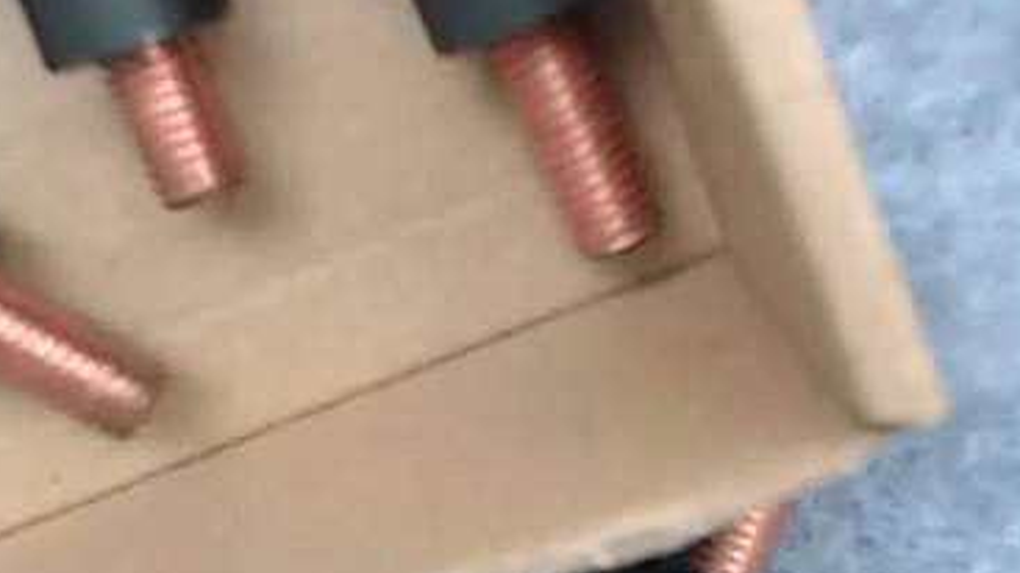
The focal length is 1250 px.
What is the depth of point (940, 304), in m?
0.111
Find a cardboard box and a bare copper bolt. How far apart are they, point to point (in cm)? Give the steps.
Cardboard box: at (432, 410), depth ≈ 11.0 cm
Bare copper bolt: at (548, 68), depth ≈ 10.3 cm
Gap across the image ≈ 3.0 cm
Depth gap = 11.0 - 10.3 = 0.7 cm
Straight-line distance = sqrt(gap across the image^2 + depth gap^2) = sqrt(3.0^2 + 0.7^2) = 3.1 cm
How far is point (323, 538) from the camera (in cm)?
9.7
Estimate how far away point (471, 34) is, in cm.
9.9
